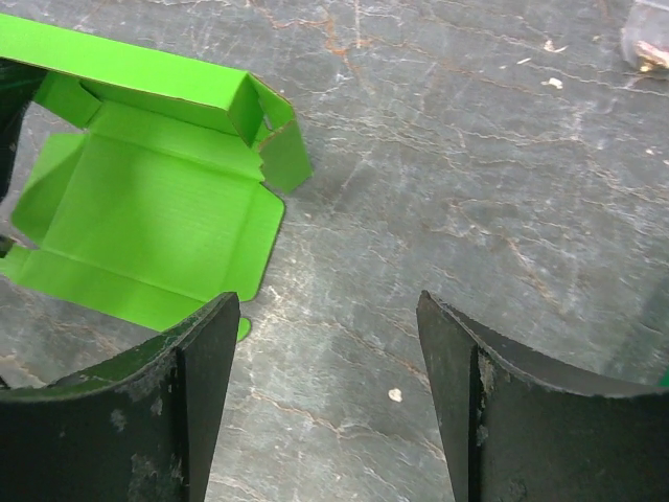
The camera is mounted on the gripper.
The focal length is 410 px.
The camera sees the point at (367, 417) at a depth of 8.5 in.
The camera sees the point at (359, 251) at a depth of 9.3 in.
The camera sees the point at (422, 111) at a depth of 9.8 in.
The camera sees the point at (46, 94) at a depth of 8.9 in.
